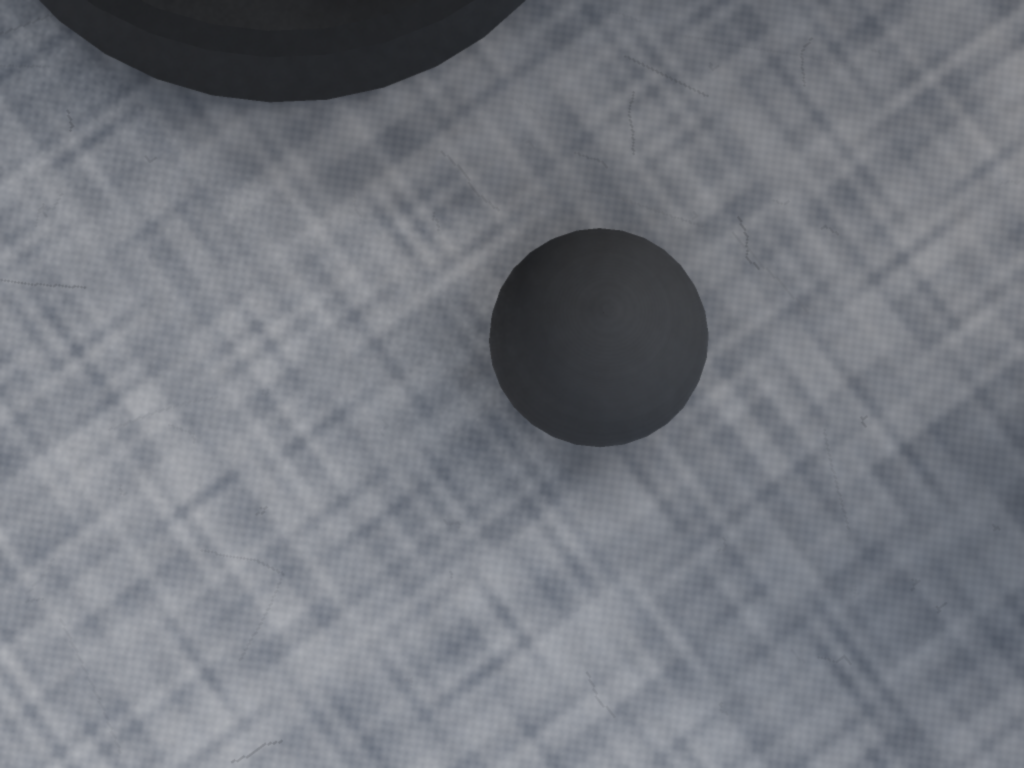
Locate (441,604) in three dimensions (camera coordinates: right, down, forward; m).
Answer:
(-0.014, 0.044, 0.614)

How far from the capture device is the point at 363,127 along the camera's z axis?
2.090ft

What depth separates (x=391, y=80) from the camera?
0.633 meters

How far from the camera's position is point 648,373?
0.589 meters

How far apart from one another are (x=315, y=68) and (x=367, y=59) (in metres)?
0.010

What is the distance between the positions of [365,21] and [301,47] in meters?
0.014

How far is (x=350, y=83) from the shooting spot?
2.059 feet

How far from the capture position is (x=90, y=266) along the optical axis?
0.627m

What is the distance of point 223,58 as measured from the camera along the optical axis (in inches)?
24.02

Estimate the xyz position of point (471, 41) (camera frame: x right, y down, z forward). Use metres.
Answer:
(-0.008, -0.070, 0.636)

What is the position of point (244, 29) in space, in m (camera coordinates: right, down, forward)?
(-0.052, -0.069, 0.604)

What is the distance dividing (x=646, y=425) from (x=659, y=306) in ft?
0.080

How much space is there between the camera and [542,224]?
0.634m

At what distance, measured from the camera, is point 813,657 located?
616 millimetres

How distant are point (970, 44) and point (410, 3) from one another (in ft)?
0.405

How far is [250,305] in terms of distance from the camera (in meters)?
0.627

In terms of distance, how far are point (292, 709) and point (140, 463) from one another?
58 mm

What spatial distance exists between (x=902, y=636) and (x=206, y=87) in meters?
0.178
